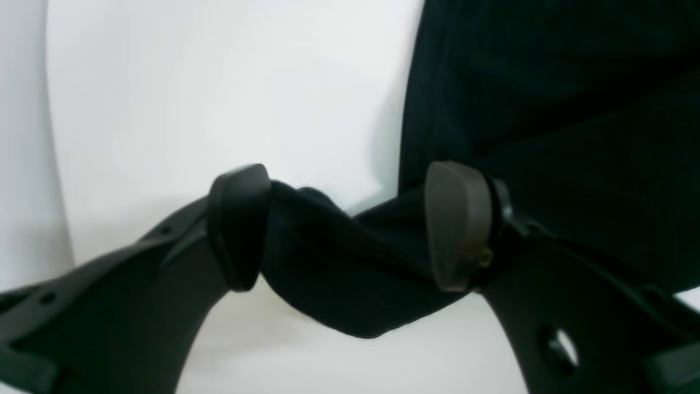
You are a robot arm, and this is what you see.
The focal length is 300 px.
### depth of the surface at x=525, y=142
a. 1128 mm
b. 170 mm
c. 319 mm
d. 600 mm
b. 170 mm

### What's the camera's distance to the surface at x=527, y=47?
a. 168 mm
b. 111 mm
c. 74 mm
a. 168 mm

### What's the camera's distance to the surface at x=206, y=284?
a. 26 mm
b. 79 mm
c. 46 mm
b. 79 mm

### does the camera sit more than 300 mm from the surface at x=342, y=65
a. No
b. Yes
a. No

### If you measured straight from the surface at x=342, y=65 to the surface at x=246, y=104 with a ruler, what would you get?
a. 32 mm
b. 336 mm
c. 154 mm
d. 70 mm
d. 70 mm

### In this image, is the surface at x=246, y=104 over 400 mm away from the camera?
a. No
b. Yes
a. No

